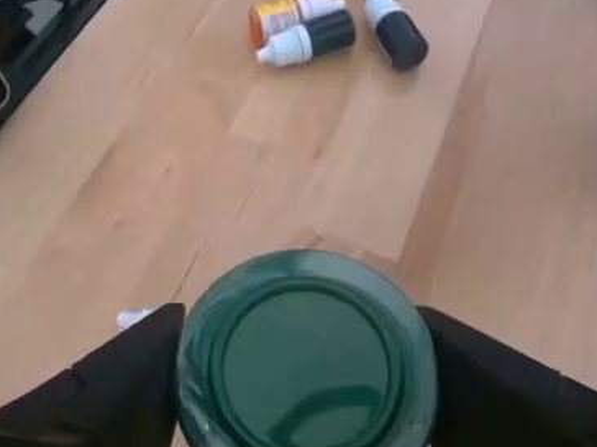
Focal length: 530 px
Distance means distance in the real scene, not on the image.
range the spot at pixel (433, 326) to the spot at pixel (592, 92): 22cm
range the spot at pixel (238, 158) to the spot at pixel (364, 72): 8cm
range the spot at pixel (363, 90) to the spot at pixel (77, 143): 14cm
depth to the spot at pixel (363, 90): 26cm
